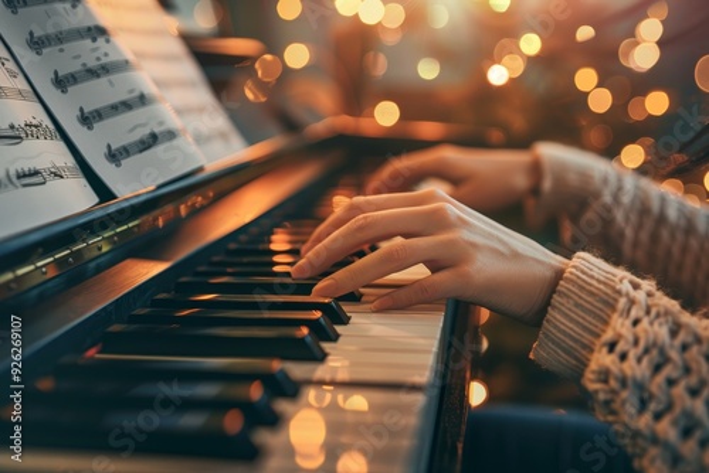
The camera is separated from the black piano key @ column 139, row 429 by 39cm.
Seen from the camera, the beige knit sweater cuff @ column 577, row 316 lies at a depth of 52cm.
The camera's distance to point column 696, row 342 comes out to 48cm.
From the lens, point column 33, row 343 is about 42cm away.
Looking at point column 511, row 265 and point column 254, row 349, the one further back is point column 511, row 265.
